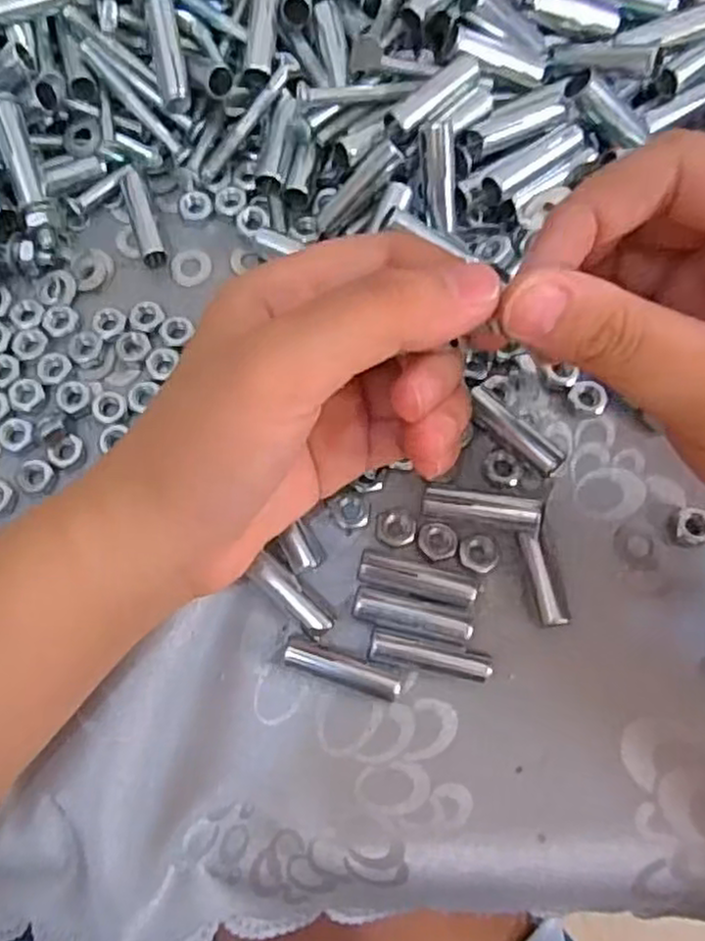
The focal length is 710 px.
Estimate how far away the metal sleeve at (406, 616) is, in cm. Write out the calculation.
Edge pixels: (353, 603), (473, 634)
Real span ≈ 4.2 cm
Span in pixels = √((473 - 353)² + (634 - 603)²) = 124 px
Distance = focal length · real span / span in pixels = 710 · 4.2 / 124 = 24.0 cm
